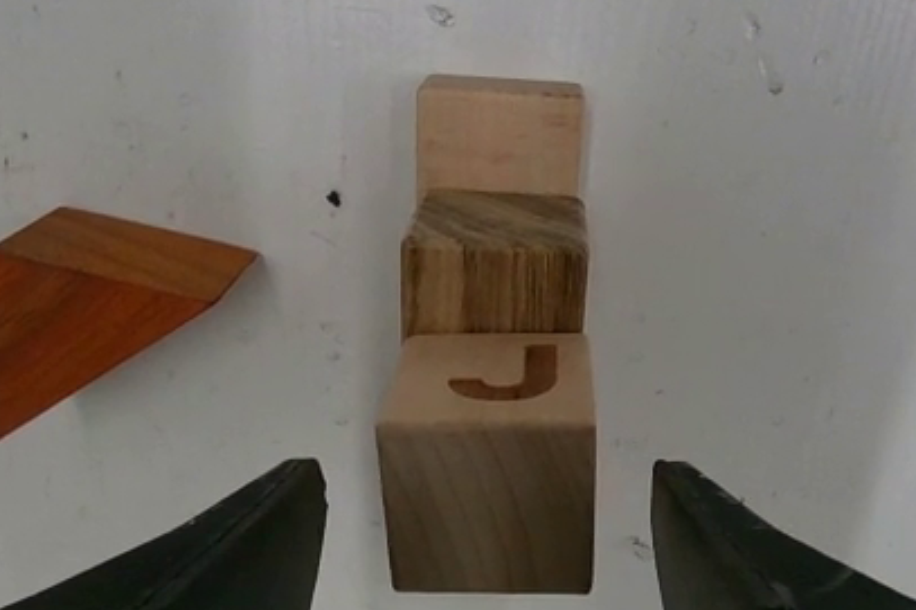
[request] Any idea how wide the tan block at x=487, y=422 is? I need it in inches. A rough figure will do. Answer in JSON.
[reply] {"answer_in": 1}
